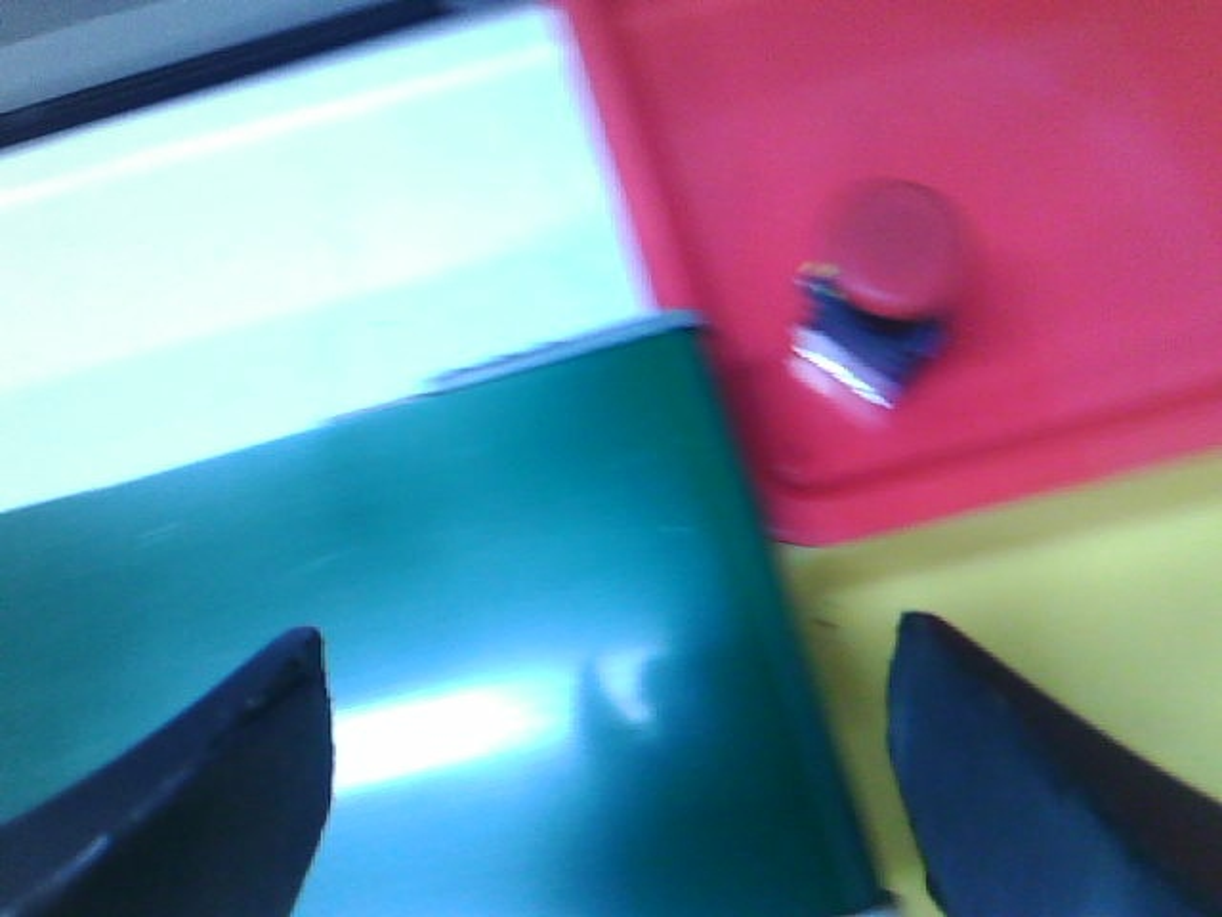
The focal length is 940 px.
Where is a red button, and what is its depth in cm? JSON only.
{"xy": [898, 247], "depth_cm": 25.0}
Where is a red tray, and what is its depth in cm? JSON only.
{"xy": [1066, 119], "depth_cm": 34.0}
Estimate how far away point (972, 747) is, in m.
0.09
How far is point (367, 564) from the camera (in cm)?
25.2
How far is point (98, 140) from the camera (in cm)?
38.2
